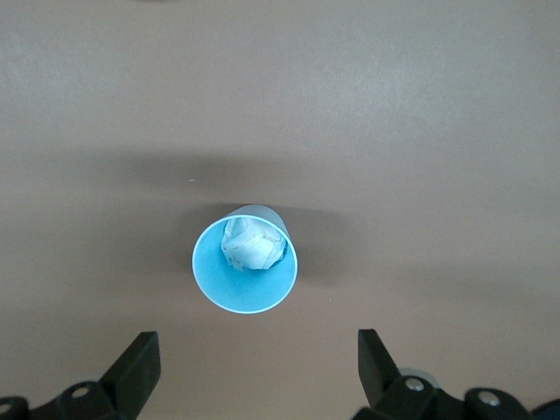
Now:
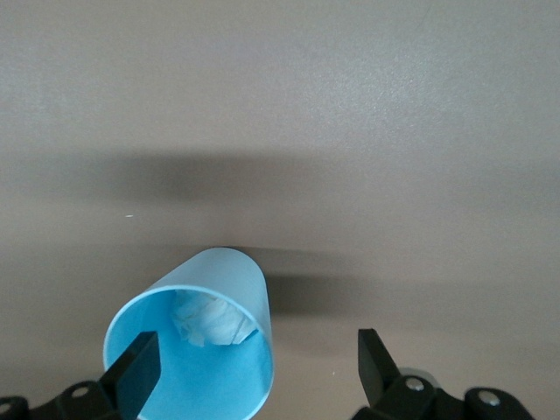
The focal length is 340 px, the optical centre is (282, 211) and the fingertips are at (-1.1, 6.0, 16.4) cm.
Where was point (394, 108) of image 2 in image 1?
[379, 112]
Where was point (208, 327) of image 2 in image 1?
[248, 256]
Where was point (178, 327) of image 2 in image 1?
[227, 256]
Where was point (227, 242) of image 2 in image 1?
[258, 202]
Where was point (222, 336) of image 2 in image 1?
[257, 262]
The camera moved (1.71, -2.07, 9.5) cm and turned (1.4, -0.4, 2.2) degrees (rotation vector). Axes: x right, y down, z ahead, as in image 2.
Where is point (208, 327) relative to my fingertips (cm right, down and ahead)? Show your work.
Match in image 1: (248, 256)
Lens distortion: small
Without the rotation = (248, 256) rotated by (-1.4, 0.4, -2.2) degrees = (252, 266)
Disparity in y = 266 − 327 = -61 px
Pixels from centre = 266 − 211 = 55 px
Depth = (focal length × move down − pixels from centre × move ahead) / disparity = (340 × (-2.07) − 55 × 9.5) / (-61) = (-703.8 − 522.5) / (-61) = -1226.3 / (-61) = 20.1 cm
Right of the camera = (x − centre x) × depth / focal length = (208 − 282) × 20.1 / 340 = -4.4 cm
Down from the camera = (y − centre y) × depth / focal length = (327 − 211) × 20.1 / 340 = 6.9 cm
Offset = (right, down, depth) − fingertips = (-4.4, 6.9, 20.1) − (-1.1, 6.0, 16.4) = (-3.3, 0.9, 3.7) cm
Between the fingers? no
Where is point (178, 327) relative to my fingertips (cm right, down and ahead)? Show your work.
Match in image 1: (227, 256)
Lens distortion: small
Without the rotation = (227, 256) rotated by (-1.4, 0.4, -2.2) degrees = (231, 266)
Disparity in y = 266 − 327 = -61 px
Pixels from centre = 266 − 211 = 55 px
Depth = (focal length × move down − pixels from centre × move ahead) / disparity = (340 × (-2.07) − 55 × 9.5) / (-61) = (-703.8 − 522.5) / (-61) = -1226.3 / (-61) = 20.1 cm
Right of the camera = (x − centre x) × depth / focal length = (178 − 282) × 20.1 / 340 = -6.1 cm
Down from the camera = (y − centre y) × depth / focal length = (327 − 211) × 20.1 / 340 = 6.9 cm
Offset = (right, down, depth) − fingertips = (-6.1, 6.9, 20.1) − (-1.1, 6.0, 16.4) = (-5.0, 0.9, 3.7) cm
Between the fingers? no
